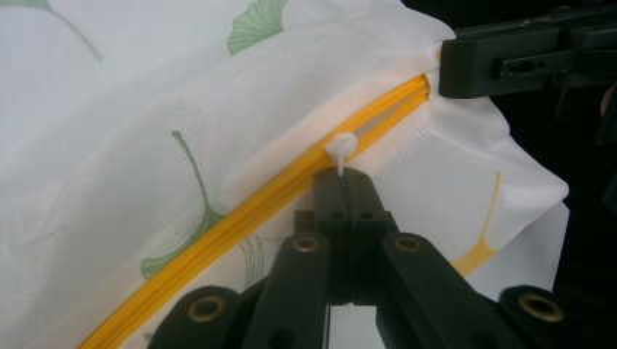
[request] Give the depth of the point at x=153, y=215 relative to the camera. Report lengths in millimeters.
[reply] ~96 millimeters.
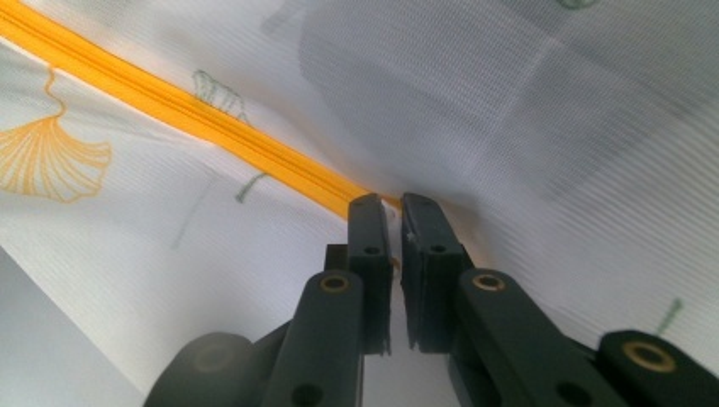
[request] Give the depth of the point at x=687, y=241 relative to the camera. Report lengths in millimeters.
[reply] ~90 millimeters.
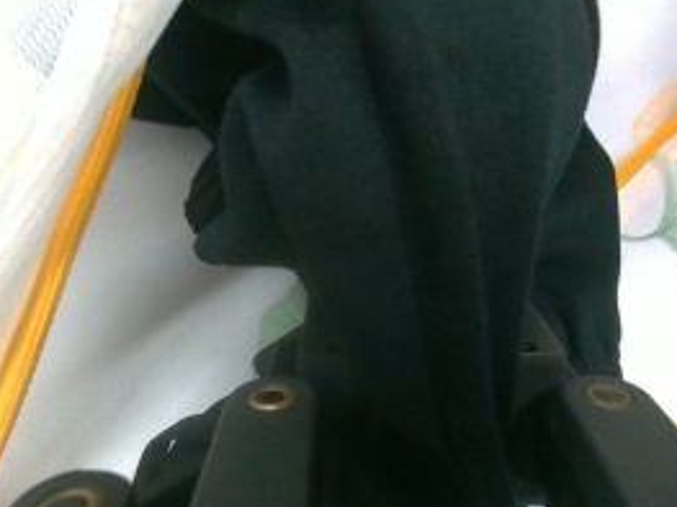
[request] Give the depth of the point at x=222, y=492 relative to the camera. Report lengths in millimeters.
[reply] ~57 millimeters.
